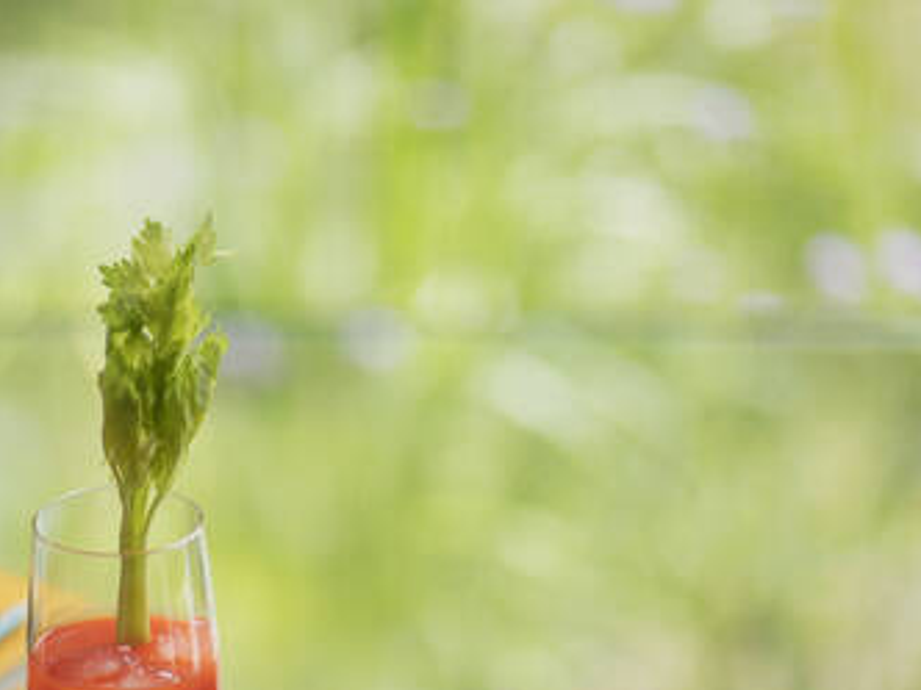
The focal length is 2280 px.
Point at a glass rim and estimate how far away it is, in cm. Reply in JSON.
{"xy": [117, 552], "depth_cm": 83.1}
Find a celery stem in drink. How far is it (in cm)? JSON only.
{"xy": [131, 577], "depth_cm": 83.3}
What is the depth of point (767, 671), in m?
1.024
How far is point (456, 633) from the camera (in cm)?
105.6
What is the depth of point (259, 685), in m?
0.995
